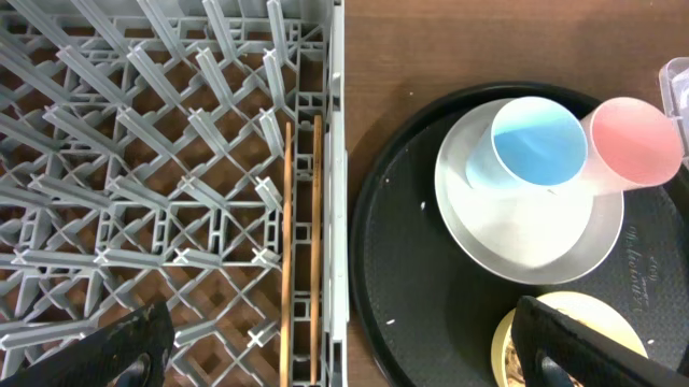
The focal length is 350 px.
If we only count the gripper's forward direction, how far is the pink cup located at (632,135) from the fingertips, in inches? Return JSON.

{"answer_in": 8.1}

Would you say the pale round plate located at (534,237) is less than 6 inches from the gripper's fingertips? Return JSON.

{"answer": false}

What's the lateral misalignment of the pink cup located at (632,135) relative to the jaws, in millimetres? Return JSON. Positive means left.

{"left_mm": -235}

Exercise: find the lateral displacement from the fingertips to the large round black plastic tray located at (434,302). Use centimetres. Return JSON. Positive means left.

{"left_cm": -8.3}

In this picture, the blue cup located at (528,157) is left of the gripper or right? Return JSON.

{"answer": "right"}

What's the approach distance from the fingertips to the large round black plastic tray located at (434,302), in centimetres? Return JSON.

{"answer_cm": 17.6}

